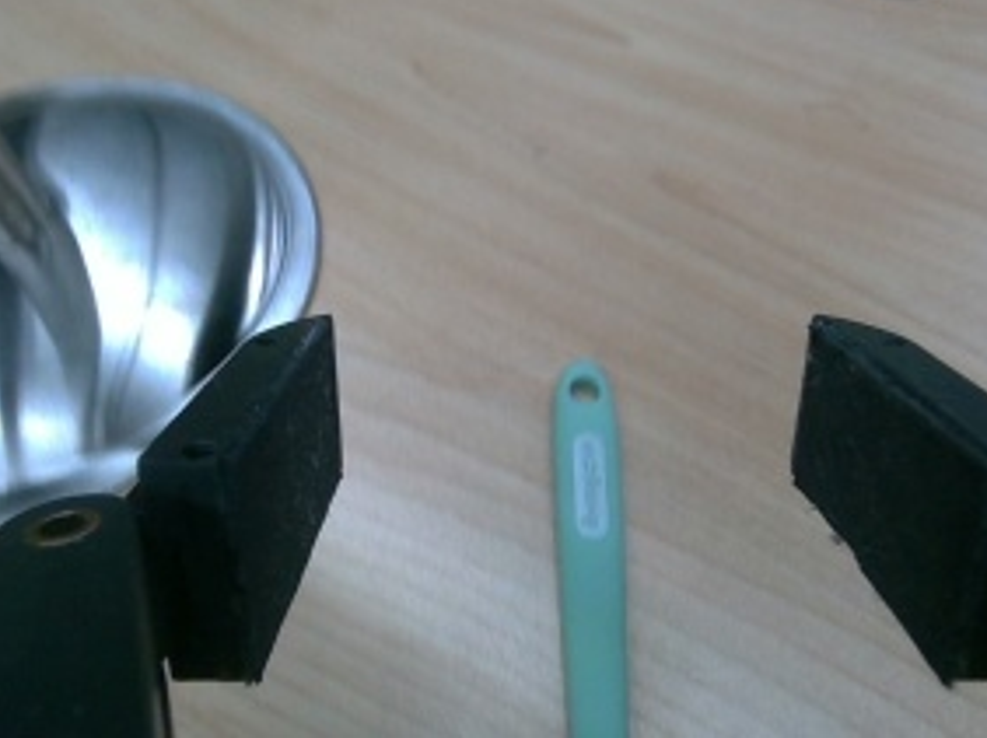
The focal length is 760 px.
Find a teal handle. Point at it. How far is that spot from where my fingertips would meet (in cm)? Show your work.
Where the fingertips would meet: pixel (566, 362), depth ≈ 11.2 cm
Teal handle: pixel (586, 438), depth ≈ 18.0 cm
Forward = object depth - fingertip depth = 18.0 - 11.2 = 6.8 cm
Right of the fingertips ≈ 1.0 cm
Down from the fingertips ≈ 2.2 cm
Straight-line distance = √(forward² + right² + down²) = √(6.8² + 1.0² + 2.2²) = 7.2 cm
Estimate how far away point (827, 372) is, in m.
0.094
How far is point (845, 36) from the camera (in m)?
0.271
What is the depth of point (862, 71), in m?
0.260
